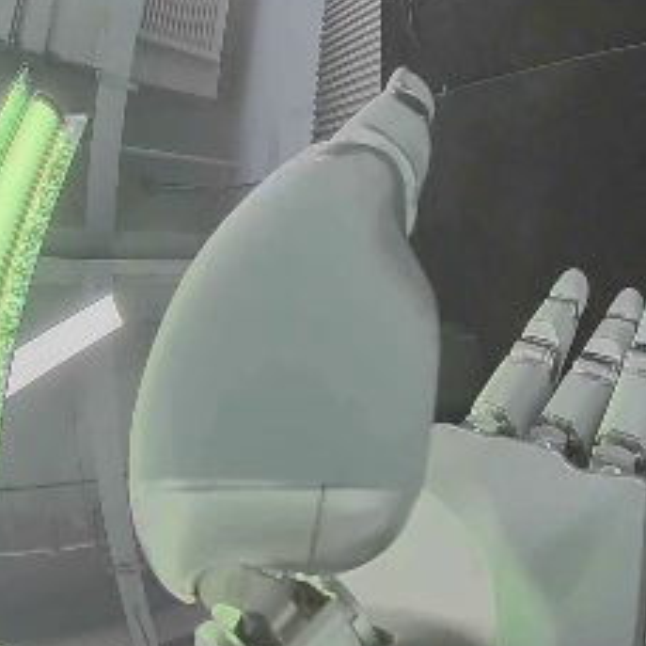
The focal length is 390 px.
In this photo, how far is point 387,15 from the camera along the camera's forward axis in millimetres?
1025

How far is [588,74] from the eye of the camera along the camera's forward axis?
1.749 feet

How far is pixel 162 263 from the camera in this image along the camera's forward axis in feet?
5.814

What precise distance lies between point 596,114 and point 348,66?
951 millimetres

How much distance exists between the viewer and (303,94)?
1.518 m

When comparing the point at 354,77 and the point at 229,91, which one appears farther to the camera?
the point at 229,91

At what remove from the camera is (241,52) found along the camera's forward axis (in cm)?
171.9

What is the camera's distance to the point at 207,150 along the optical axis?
1.770 meters

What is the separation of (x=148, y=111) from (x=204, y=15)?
455 millimetres

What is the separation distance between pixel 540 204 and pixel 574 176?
90mm

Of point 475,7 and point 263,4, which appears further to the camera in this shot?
point 263,4

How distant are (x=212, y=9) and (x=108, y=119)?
64.5 centimetres

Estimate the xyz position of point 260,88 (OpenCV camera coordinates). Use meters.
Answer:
(-0.350, -0.896, 1.759)

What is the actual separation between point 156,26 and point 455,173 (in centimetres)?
148.4

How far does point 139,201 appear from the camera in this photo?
1.653 meters

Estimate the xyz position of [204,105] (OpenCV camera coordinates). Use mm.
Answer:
(-609, -787, 1708)

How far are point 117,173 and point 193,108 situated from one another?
428mm

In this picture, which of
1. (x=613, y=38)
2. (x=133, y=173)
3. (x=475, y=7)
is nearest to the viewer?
(x=613, y=38)

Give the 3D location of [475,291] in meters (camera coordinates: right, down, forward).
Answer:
(0.354, -0.052, 0.845)

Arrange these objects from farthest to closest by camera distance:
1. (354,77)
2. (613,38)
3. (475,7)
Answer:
1. (354,77)
2. (475,7)
3. (613,38)

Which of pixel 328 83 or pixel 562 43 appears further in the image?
pixel 328 83

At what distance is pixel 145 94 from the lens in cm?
154.7

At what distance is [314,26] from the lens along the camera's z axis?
1.413 metres
